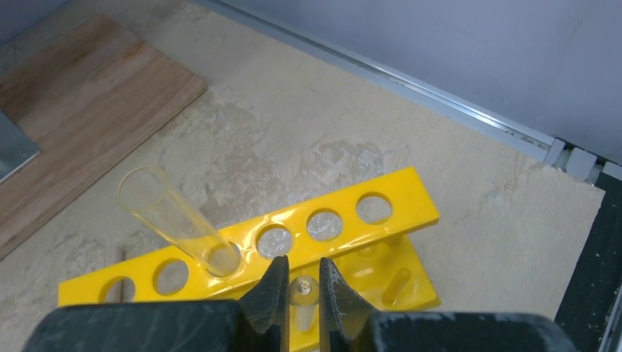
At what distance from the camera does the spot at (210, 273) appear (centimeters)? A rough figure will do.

It's roughly 20cm from the lens.

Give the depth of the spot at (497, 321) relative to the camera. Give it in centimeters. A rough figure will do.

It's roughly 3cm from the lens.

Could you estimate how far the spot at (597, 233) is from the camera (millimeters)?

It's about 288mm away.

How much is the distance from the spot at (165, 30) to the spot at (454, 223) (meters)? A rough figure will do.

The distance is about 0.42m.

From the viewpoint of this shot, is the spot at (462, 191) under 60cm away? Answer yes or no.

yes

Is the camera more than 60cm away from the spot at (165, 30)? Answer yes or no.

no

